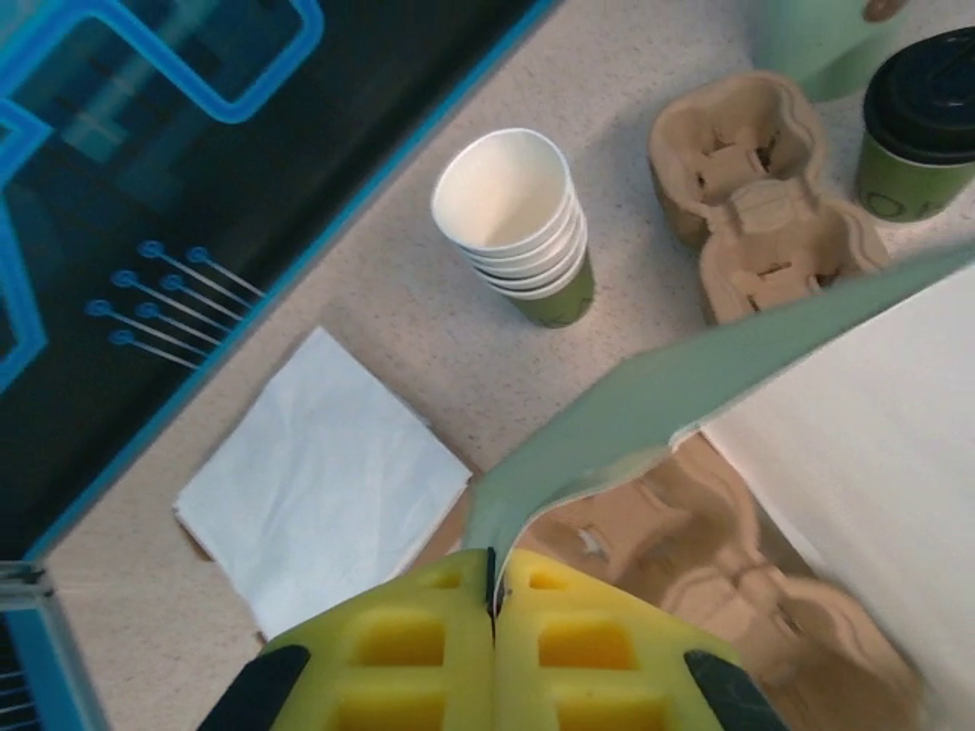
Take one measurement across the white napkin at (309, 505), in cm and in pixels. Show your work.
True size: about 20.6 cm
Opposite edges: (235, 588), (402, 402)
Apparent size = sqrt((402 - 235)^2 + (588 - 402)^2) = 250 px
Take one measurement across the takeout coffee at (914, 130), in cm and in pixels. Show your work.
True size: about 12.1 cm
Opposite edges: (914, 43), (914, 221)
Apparent size = 221 - 43 = 178 px
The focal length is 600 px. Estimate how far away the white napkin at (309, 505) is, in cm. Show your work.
Distance from the camera = focal length * true size / apparent size = 600 * 20.6 / 250 = 49.4 cm
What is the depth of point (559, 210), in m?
0.353
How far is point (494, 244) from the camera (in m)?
0.404
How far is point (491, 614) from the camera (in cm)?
6.9
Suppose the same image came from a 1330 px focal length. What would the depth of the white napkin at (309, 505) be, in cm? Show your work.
Distance from the camera = focal length * true size / apparent size = 1330 * 20.6 / 250 = 109.6 cm
